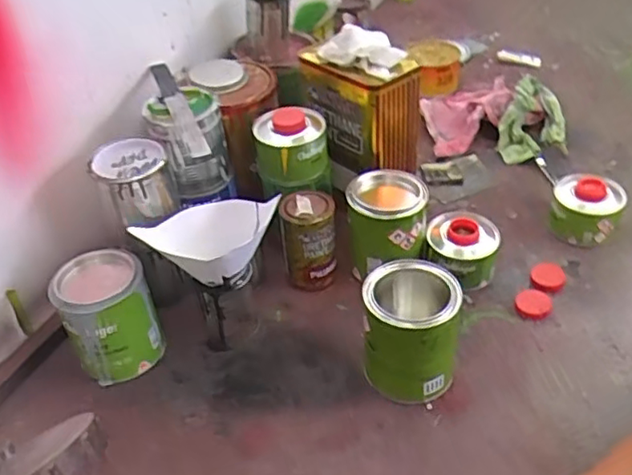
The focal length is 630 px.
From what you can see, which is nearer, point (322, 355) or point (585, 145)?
point (322, 355)

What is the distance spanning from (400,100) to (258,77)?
0.827 ft

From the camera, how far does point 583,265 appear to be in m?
0.909

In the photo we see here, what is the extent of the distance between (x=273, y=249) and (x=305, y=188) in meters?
0.143

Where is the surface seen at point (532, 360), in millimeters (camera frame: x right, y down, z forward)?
(269, 152, 777)

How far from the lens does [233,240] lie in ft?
2.651

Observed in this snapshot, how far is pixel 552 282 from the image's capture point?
34.69 inches

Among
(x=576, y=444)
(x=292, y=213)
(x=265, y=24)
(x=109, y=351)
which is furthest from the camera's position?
(x=265, y=24)

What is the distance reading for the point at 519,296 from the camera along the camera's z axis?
853 mm

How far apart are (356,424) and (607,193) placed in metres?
0.521

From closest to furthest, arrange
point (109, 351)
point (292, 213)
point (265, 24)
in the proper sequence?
point (109, 351)
point (292, 213)
point (265, 24)

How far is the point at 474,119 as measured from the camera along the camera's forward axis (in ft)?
3.863

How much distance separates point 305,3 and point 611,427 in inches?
39.42

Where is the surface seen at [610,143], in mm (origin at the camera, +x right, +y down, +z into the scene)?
(544, -174, 1159)

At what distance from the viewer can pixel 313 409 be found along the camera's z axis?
2.456ft

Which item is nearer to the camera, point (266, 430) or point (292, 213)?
point (266, 430)

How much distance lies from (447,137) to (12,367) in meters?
0.846

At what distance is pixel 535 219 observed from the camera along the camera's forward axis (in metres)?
0.996

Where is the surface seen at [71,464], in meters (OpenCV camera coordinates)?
(-0.130, 0.120, 0.333)

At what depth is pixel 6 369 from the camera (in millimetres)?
803

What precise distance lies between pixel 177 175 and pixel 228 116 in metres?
0.126

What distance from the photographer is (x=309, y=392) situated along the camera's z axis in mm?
769
